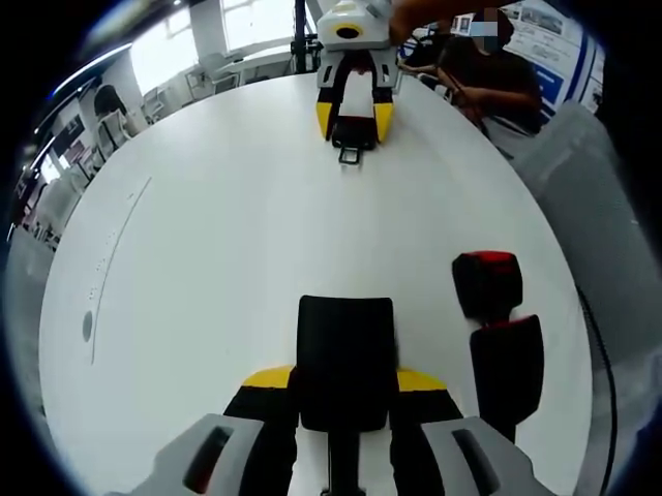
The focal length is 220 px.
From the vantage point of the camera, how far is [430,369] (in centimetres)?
12.2

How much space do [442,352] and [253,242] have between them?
6.42 inches

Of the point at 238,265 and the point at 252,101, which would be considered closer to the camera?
the point at 238,265

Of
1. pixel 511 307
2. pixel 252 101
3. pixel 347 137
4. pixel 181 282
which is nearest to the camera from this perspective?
pixel 511 307

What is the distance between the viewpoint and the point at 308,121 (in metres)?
0.27

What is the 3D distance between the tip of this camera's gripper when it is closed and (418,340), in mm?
50

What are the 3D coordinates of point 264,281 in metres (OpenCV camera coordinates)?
(-0.056, 0.011, 0.152)

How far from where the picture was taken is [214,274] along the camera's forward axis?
6.07 inches

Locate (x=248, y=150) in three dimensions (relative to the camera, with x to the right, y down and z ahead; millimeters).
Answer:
(-119, -150, 234)

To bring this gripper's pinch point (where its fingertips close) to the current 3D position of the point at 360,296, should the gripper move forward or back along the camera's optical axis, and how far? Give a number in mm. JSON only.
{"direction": "forward", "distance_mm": 31}

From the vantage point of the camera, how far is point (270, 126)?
10.39 inches

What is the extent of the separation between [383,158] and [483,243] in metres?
0.14

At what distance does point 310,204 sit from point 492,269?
154 mm

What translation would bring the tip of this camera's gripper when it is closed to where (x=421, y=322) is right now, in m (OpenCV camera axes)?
(0.050, -0.021, 0.021)

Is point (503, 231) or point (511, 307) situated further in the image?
point (503, 231)

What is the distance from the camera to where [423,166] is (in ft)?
0.69

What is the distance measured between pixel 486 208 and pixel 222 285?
0.26 m

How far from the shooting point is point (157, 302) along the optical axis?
142mm

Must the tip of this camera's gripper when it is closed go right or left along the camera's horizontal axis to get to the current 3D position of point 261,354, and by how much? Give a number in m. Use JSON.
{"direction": "left", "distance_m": 0.056}

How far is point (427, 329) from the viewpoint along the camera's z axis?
13.4 cm

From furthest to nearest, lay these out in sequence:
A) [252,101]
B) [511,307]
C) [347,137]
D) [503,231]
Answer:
1. [252,101]
2. [347,137]
3. [503,231]
4. [511,307]

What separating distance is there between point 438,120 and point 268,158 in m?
0.28

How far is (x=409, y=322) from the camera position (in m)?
0.14

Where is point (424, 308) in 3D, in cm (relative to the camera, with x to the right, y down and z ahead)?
(5.7, 2.9, 14.1)

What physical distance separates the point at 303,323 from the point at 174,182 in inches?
10.94

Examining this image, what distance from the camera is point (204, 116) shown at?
0.34 m
